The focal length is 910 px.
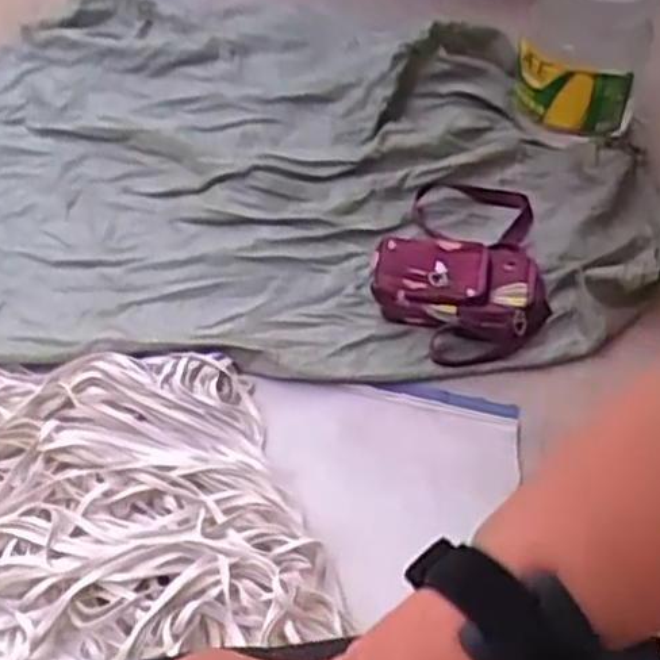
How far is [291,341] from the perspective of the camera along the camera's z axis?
103.0 centimetres

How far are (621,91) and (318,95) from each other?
0.438 metres

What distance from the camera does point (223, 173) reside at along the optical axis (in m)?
1.240

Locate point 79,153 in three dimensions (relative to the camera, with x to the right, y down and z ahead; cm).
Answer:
(-35.3, -24.8, 129.7)

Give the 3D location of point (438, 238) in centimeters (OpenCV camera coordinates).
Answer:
(14.1, -11.8, 118.7)

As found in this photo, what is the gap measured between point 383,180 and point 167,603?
679 mm

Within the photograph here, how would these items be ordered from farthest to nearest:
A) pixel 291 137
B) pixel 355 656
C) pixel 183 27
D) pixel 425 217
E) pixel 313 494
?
pixel 183 27 → pixel 291 137 → pixel 425 217 → pixel 313 494 → pixel 355 656

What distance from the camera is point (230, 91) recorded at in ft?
4.632

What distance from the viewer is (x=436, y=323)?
105.3 cm

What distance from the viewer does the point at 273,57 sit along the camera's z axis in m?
1.484

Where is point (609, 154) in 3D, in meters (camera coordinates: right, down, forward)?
(0.379, -0.237, 1.247)

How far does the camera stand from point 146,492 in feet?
2.818

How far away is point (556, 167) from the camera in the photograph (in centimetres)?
126.9

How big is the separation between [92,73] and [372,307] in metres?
0.649

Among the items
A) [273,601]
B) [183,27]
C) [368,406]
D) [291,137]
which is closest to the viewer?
[273,601]

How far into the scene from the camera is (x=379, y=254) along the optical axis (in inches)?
43.10

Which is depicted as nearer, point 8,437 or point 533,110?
point 8,437

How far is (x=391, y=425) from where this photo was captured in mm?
965

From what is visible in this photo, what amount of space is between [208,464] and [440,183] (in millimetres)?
544

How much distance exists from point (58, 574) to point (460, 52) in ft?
3.441

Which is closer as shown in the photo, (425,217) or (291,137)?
(425,217)

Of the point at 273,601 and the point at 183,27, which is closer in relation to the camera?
the point at 273,601
